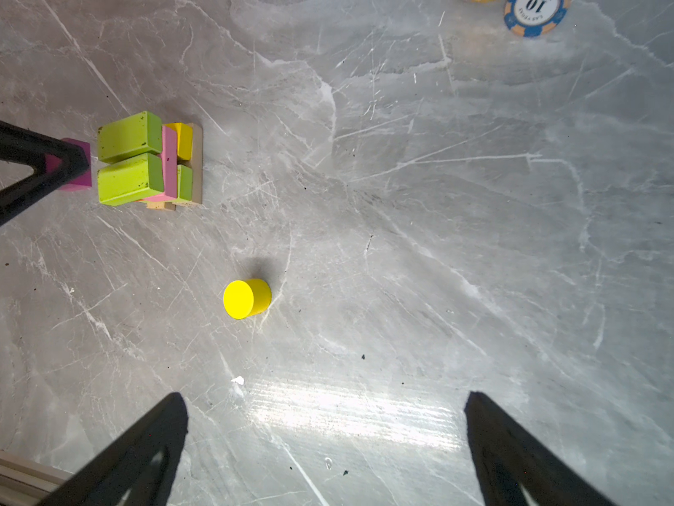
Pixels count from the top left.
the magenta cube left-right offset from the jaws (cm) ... left: 17.4
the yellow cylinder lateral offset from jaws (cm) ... left: 6.2
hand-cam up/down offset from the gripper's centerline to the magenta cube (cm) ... up: 3.6
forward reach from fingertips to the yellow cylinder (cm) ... 13.0
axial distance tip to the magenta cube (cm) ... 14.6
